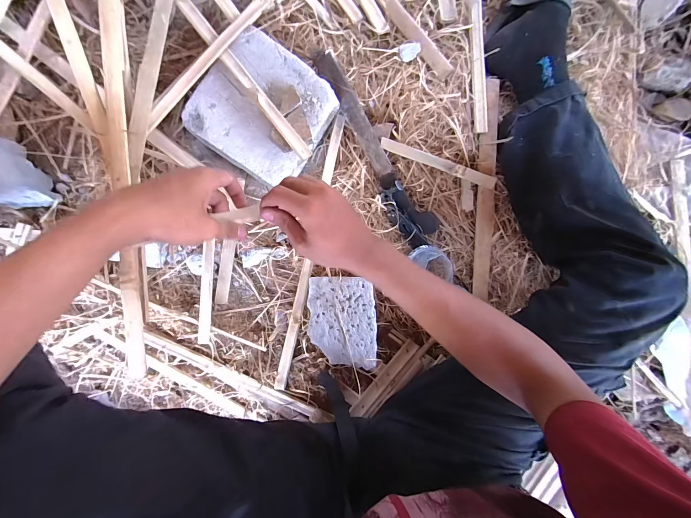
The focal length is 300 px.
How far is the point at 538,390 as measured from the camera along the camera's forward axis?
0.305 m

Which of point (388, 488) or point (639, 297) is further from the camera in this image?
point (639, 297)

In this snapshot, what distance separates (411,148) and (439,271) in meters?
0.244

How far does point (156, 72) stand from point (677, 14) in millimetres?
1003

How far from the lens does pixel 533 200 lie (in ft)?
1.668

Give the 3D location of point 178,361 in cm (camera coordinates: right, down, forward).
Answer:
(-29.8, 18.2, 53.0)

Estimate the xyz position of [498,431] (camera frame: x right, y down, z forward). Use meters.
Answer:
(0.227, 0.256, 0.443)

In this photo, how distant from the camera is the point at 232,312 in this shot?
563mm

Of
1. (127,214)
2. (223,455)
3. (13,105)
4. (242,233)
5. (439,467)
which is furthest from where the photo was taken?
(13,105)

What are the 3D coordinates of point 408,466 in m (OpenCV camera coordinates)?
(0.086, 0.281, 0.405)

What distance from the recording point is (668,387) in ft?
1.931

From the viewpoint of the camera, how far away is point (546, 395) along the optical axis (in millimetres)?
302

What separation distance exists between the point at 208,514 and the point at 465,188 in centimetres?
56.6

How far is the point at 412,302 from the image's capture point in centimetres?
34.5

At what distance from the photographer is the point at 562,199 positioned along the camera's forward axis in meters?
0.478

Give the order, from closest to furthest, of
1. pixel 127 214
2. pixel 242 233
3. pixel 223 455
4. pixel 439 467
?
pixel 127 214 → pixel 223 455 → pixel 242 233 → pixel 439 467

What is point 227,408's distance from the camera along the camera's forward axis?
0.538m

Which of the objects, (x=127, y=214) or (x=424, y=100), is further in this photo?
(x=424, y=100)

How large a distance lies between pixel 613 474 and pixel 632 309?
0.963 feet

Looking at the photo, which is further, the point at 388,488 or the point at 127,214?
the point at 388,488

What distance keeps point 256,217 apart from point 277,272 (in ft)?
0.772

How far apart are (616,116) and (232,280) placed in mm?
796

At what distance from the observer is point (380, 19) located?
53.3 cm
